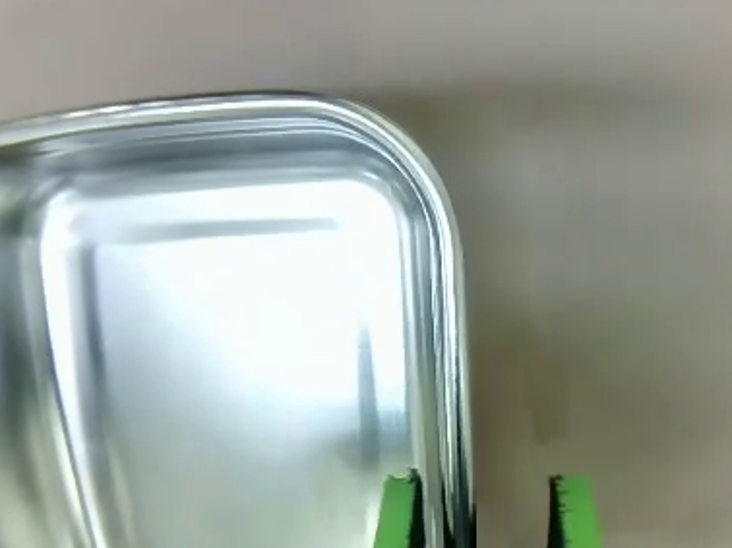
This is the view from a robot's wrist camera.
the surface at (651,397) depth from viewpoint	17.0 centimetres
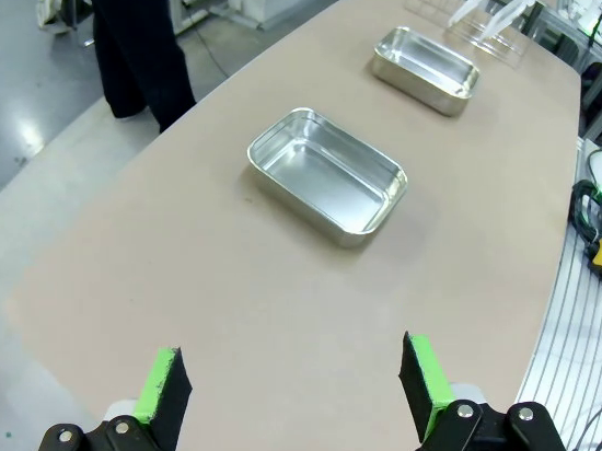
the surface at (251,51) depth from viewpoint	199.4 centimetres
